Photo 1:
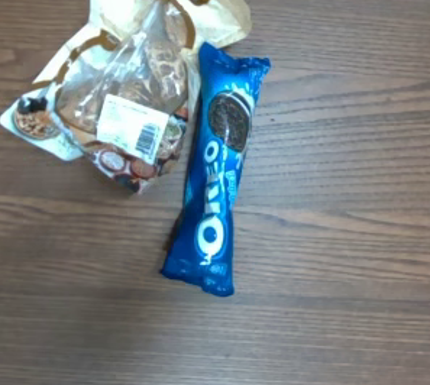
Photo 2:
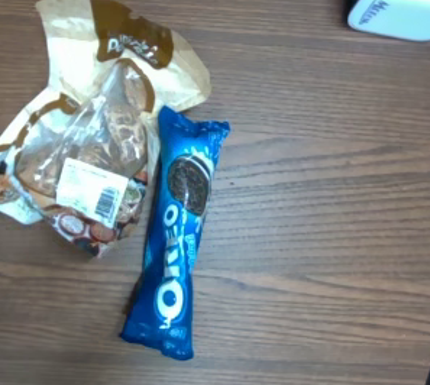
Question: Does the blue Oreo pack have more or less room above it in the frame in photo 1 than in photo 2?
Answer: Less

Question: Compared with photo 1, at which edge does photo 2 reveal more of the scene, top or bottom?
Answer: Top

